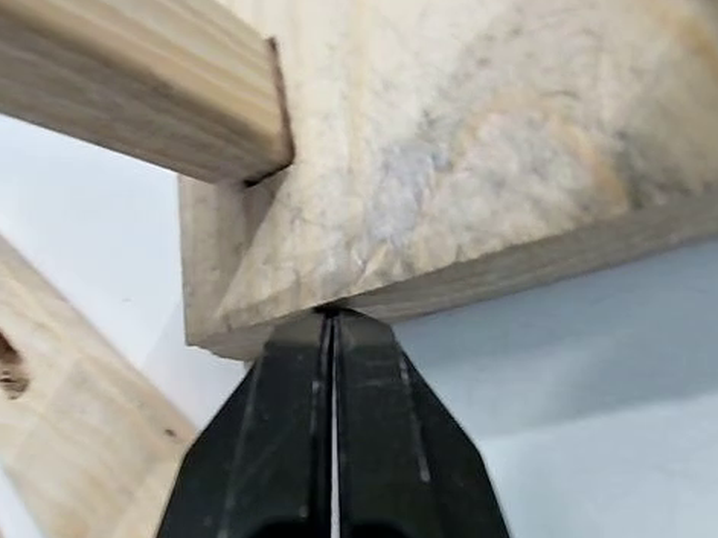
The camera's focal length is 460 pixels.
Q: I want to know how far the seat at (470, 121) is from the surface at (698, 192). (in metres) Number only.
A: 0.033
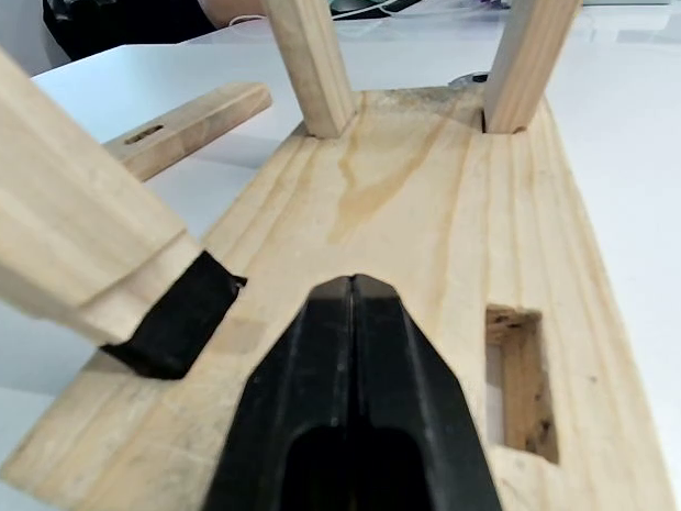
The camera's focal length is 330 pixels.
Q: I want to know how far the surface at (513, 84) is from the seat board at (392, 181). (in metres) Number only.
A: 0.068
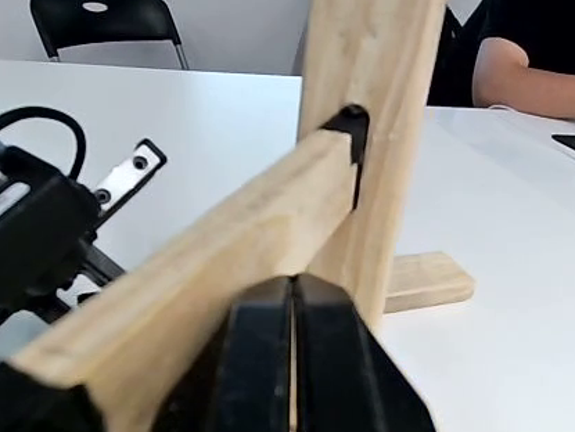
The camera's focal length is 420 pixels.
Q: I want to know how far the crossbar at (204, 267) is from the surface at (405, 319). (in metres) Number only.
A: 0.211
